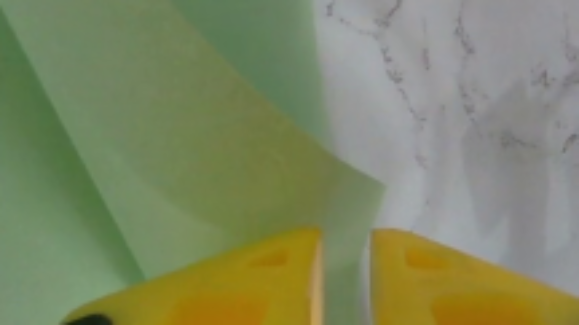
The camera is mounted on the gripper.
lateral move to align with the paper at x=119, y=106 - left by 3.6 centimeters
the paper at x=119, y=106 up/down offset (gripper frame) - up by 2.2 centimeters
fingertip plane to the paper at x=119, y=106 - 1.0 centimeters
